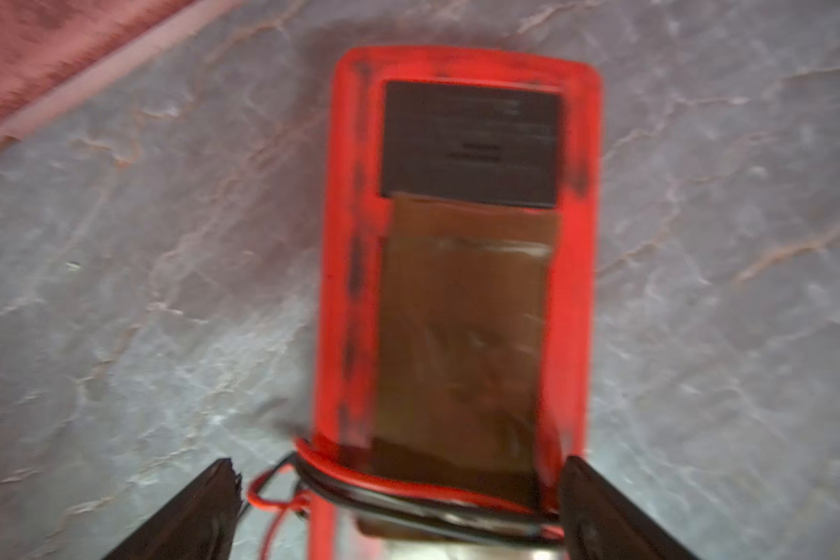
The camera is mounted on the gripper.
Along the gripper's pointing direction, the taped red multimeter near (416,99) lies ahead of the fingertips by 1.8 inches.
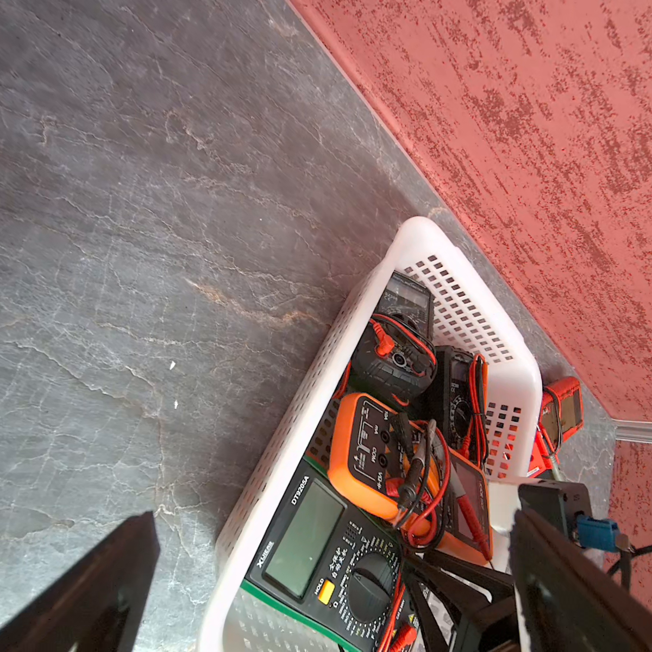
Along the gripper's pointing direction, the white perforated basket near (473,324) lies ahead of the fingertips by 11.4 inches.
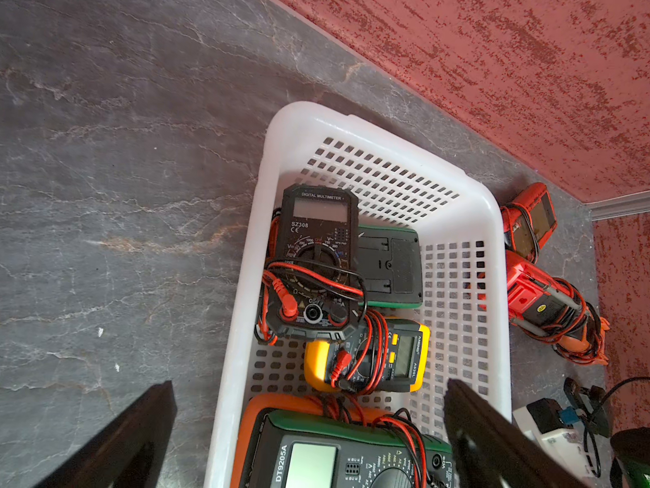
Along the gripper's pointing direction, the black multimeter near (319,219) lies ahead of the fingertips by 5.8 inches.
